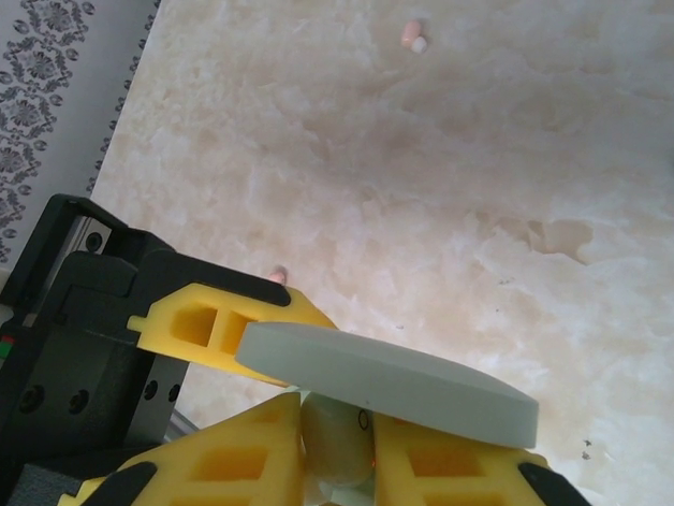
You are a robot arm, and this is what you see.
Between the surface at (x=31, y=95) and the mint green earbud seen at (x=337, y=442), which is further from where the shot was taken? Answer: the surface at (x=31, y=95)
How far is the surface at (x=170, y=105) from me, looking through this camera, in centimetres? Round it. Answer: about 49 centimetres
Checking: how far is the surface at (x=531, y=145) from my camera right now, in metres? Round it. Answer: about 0.30 metres
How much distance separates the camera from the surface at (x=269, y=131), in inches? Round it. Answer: about 16 inches
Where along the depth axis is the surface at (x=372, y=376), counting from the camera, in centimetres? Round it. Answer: about 7 centimetres
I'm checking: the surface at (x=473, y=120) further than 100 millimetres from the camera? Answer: yes
